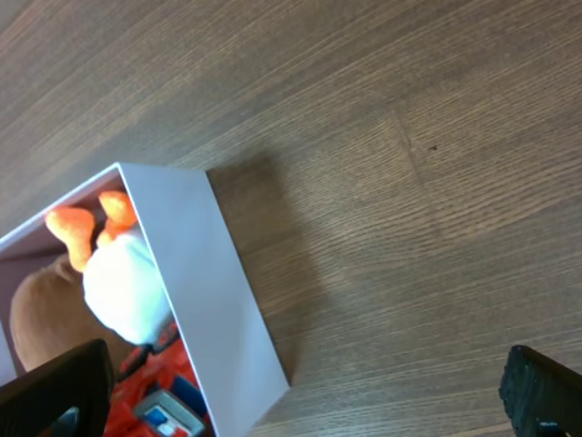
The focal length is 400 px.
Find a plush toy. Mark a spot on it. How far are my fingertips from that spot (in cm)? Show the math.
Where the fingertips would meet: at (313, 360), depth: about 9.5 cm
Plush toy: at (124, 286), depth: about 28.3 cm
Forward = object depth - fingertip depth = 28.3 - 9.5 = 18.8 cm
Right of the fingertips: about -13.4 cm
Down from the fingertips: about 1.7 cm
Straight-line distance = sqrt(forward^2 + right^2 + down^2) = sqrt(18.8^2 + (-13.4)^2 + 1.7^2) = 23.1 cm
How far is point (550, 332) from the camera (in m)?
0.25
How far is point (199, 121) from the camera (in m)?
0.34
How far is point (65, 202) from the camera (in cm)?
28.4
